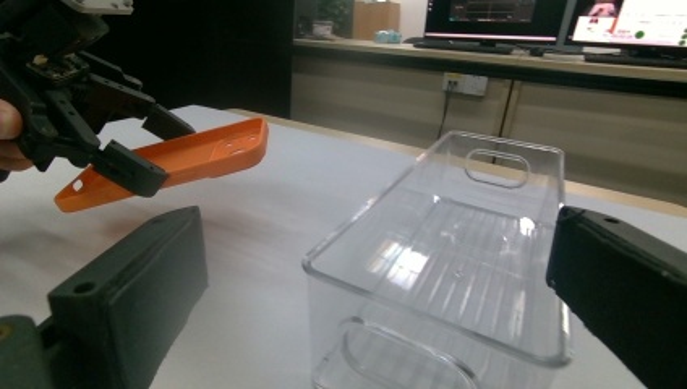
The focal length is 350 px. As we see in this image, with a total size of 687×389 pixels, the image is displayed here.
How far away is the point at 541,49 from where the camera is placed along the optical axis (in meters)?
1.507

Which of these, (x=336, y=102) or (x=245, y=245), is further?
(x=336, y=102)

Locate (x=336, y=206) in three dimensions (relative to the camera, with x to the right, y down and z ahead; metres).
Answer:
(-0.007, 0.013, 0.349)

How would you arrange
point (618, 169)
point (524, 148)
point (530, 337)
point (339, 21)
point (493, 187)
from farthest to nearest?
point (339, 21), point (618, 169), point (493, 187), point (524, 148), point (530, 337)

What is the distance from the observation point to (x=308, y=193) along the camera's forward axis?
371mm

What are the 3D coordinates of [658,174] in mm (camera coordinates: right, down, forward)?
(1126, -69, 1247)

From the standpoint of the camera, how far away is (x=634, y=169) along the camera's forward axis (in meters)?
1.275

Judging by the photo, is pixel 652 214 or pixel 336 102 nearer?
pixel 652 214

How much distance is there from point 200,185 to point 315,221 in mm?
144

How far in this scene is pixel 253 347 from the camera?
0.196 meters

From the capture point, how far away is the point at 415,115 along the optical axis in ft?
5.176

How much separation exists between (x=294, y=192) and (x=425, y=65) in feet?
3.025

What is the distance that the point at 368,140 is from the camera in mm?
617

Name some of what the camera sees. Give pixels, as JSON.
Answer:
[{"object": "clear bin", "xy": [452, 243]}]

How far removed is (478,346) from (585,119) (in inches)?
58.58

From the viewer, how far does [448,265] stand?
0.271 metres

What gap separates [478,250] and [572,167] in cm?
134.8

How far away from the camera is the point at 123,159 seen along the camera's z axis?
22.0cm
